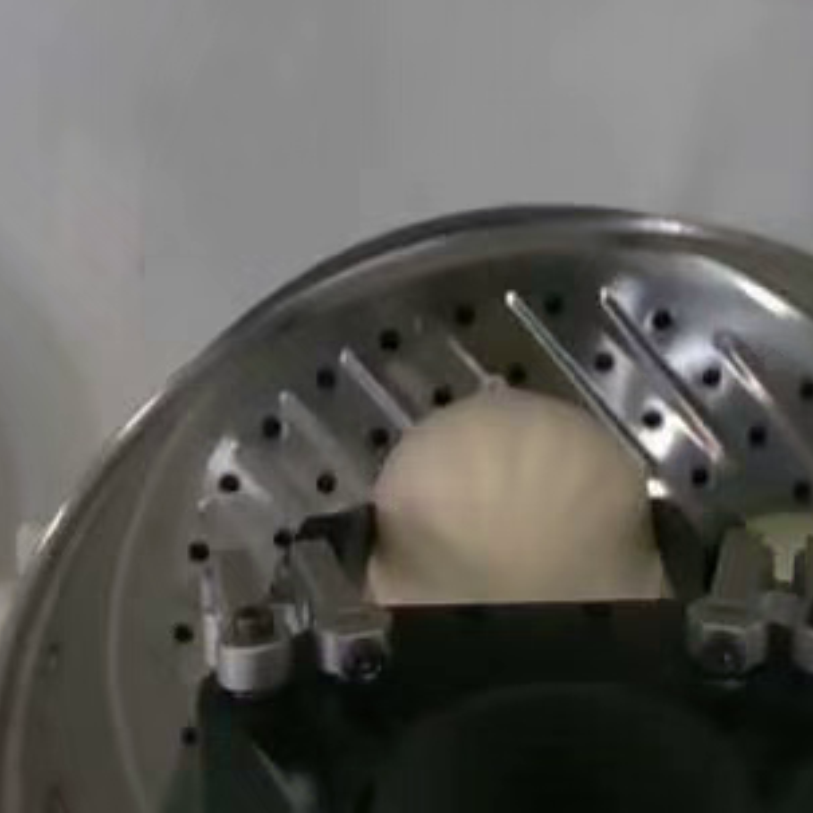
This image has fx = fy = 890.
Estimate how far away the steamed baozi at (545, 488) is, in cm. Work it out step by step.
Physical span ≈ 7.2 cm
Edges: (374, 493), (642, 486)
Span in the image = sqrt((642 - 374)^2 + (493 - 486)^2) = 268 px
Depth = focal length * physical span / span in the image = 890 * 7.2 / 268 = 23.9 cm
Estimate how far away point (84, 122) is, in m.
0.399
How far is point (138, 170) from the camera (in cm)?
40.3
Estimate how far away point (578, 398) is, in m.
0.286
